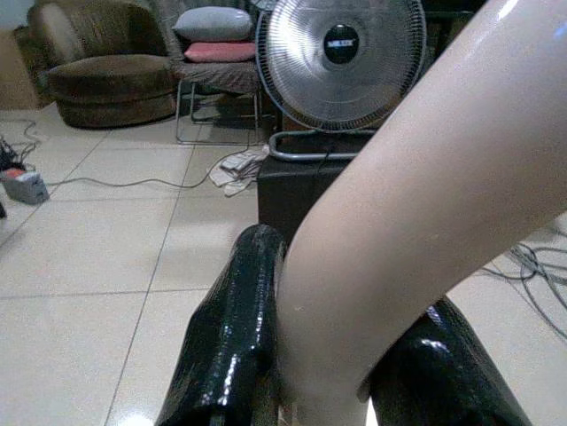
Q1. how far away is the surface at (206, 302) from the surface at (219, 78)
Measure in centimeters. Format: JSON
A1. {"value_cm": 165.6}

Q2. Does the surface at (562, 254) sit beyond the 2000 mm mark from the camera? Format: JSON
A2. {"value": false}

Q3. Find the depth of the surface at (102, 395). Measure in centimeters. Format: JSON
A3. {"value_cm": 73.7}

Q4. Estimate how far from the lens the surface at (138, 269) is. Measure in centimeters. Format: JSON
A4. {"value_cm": 101.7}

